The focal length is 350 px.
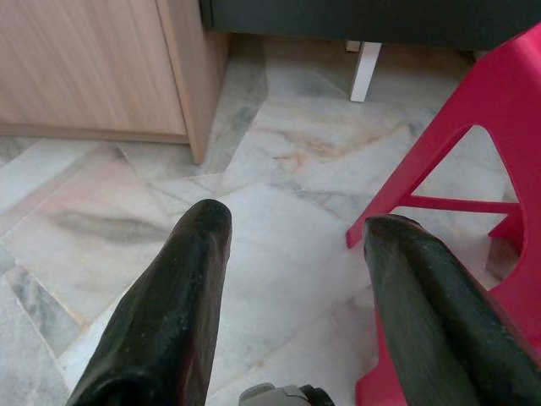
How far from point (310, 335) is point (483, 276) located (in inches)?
14.16

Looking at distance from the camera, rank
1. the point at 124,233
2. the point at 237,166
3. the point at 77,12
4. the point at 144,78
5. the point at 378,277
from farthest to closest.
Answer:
the point at 237,166 > the point at 124,233 > the point at 144,78 > the point at 77,12 > the point at 378,277

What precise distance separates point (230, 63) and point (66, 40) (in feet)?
1.733

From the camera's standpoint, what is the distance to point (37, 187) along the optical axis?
2.436 feet

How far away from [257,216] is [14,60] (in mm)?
511

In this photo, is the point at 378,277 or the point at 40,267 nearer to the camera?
the point at 378,277

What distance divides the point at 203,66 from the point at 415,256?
742mm

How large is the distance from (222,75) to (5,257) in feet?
2.133

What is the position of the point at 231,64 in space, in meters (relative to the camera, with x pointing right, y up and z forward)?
(-0.121, 0.407, 1.009)

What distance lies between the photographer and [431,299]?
64mm

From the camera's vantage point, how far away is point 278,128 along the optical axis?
0.866 metres

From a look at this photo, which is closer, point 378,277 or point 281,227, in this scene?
point 378,277

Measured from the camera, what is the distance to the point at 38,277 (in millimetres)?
626

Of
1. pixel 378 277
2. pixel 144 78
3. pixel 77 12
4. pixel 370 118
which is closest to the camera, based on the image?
pixel 378 277

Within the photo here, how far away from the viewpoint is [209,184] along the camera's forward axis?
0.759m

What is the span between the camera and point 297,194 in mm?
753

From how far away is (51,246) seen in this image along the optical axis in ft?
2.174

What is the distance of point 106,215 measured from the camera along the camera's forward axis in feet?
2.319

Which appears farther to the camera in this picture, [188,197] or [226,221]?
[188,197]

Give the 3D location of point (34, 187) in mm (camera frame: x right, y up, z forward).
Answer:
(-518, 34, 742)

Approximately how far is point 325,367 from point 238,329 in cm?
15.6

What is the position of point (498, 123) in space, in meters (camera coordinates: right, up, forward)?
(0.198, 0.069, 0.298)

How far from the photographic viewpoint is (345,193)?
2.494 ft
